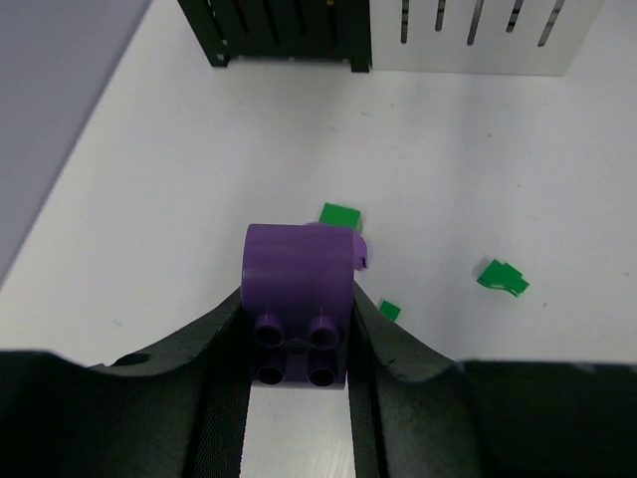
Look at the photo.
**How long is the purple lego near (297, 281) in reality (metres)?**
0.05

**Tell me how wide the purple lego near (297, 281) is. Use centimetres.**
3

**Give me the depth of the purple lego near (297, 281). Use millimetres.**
109

